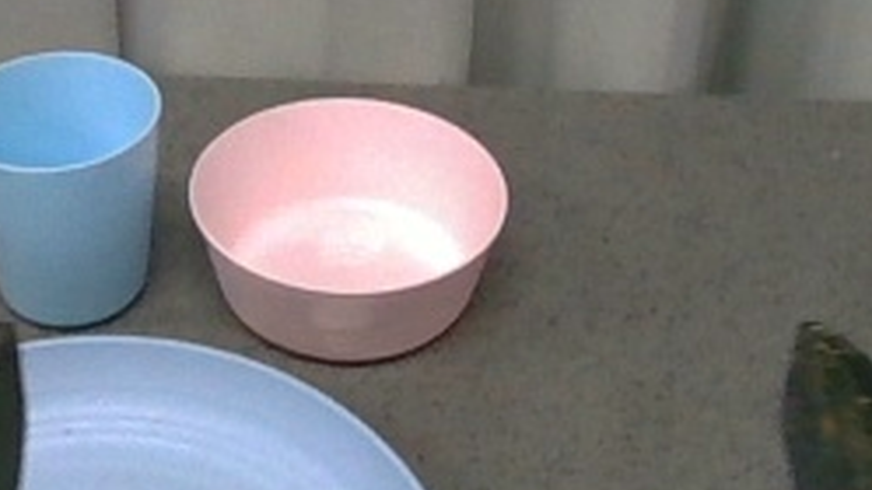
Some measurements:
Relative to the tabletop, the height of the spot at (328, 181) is 1.6 cm.
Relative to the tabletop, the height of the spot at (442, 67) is 0.0 cm.
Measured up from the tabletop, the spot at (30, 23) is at 2.6 cm.
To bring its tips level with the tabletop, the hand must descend 29.3 cm.
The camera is 36.3 cm above the tabletop.
